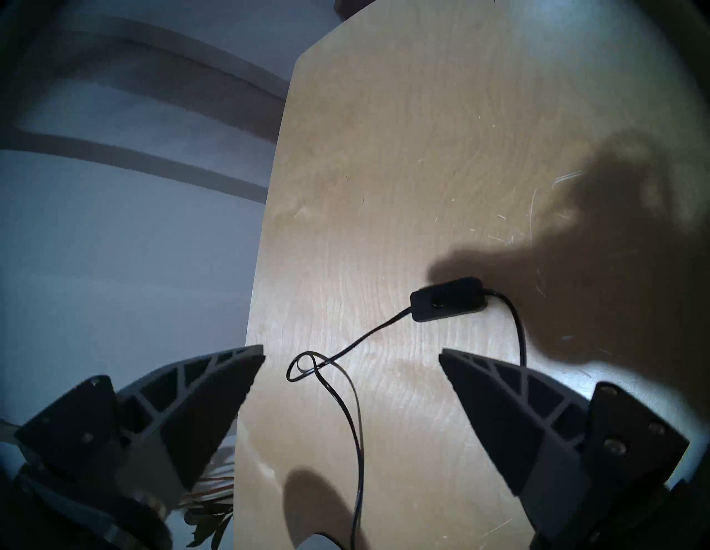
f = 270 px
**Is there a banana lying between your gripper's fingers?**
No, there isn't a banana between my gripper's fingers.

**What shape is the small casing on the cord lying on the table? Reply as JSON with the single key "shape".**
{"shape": "rectangular"}

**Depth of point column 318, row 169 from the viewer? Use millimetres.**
Close to 379 millimeters.

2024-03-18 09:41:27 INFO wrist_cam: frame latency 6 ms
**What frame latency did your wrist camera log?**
6 ms

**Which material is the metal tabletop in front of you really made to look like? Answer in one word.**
Wood

